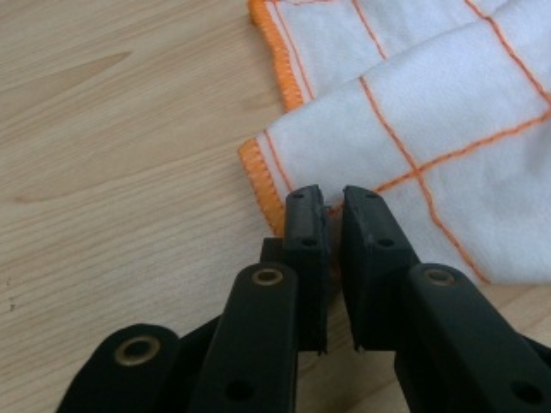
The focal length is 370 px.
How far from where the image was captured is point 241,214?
0.408 feet

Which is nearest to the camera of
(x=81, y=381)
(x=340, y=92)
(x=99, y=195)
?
(x=81, y=381)

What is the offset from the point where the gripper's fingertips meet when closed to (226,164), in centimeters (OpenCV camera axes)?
(-3.4, -2.1, 2.1)

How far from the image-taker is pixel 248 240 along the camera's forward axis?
120mm

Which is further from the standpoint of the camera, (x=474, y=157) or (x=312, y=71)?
(x=312, y=71)

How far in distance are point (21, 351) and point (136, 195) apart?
59 millimetres

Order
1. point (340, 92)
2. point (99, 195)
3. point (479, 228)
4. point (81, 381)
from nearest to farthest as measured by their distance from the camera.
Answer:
point (81, 381) → point (479, 228) → point (340, 92) → point (99, 195)

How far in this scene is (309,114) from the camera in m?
0.113

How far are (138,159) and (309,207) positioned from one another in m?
0.079

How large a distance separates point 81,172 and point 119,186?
0.70 inches

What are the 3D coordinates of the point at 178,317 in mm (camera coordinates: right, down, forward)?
(-29, 33, 114)

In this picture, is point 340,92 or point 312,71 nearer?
point 340,92

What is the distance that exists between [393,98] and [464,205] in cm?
4.2

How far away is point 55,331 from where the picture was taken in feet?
0.388

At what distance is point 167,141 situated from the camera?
141 mm

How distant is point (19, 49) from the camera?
17.7 cm

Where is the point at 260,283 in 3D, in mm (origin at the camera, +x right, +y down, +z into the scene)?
(-3, 14, 69)

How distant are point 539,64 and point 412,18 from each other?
50 mm

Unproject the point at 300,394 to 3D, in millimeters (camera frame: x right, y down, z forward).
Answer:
(7, 51, 100)

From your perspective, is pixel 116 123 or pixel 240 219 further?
pixel 116 123

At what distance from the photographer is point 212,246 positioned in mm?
121

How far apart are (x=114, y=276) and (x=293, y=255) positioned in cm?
7.4

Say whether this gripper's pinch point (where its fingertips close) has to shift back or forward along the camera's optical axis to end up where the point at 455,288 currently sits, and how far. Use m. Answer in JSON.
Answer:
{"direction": "back", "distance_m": 0.047}

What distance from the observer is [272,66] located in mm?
148

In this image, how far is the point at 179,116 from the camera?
146 millimetres

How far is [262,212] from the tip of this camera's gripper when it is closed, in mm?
22

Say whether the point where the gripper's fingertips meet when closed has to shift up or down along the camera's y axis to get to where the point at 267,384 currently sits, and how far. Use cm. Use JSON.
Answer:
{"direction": "down", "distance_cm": 1.7}
